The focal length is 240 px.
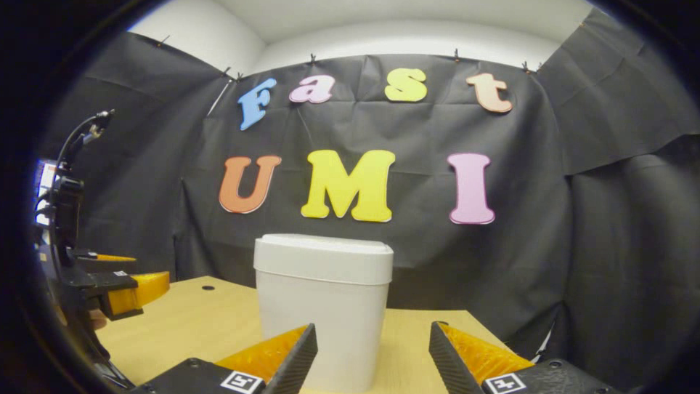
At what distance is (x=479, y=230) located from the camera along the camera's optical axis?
2.355 feet

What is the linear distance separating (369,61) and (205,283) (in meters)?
1.407

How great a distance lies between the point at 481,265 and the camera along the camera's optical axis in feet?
2.300

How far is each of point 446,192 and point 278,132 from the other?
0.794 meters

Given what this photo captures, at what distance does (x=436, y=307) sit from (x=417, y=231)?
1.112ft

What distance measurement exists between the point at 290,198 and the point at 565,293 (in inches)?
47.71

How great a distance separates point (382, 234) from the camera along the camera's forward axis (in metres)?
0.818

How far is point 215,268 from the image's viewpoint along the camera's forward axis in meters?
0.940

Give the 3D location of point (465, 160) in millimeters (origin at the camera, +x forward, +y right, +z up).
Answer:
(781, 422, 167)

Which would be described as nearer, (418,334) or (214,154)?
(418,334)

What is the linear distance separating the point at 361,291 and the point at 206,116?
1.405m

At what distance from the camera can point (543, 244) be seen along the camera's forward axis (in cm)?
63.2

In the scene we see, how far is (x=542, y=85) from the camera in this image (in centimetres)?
71.6

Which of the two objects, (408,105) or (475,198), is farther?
(408,105)

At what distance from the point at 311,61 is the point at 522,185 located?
4.256 feet

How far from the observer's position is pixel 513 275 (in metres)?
0.653

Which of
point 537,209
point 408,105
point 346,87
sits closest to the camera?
point 537,209

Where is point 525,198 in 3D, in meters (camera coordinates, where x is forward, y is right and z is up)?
(0.692, 0.649, 0.019)

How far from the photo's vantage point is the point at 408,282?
75.6 cm

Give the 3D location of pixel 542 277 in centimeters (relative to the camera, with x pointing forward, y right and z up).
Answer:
(60.2, 72.3, -32.0)

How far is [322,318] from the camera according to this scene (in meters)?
0.280

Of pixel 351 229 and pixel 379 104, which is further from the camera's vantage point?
pixel 379 104

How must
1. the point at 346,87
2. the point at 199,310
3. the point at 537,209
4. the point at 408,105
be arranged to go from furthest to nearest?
the point at 346,87
the point at 408,105
the point at 537,209
the point at 199,310
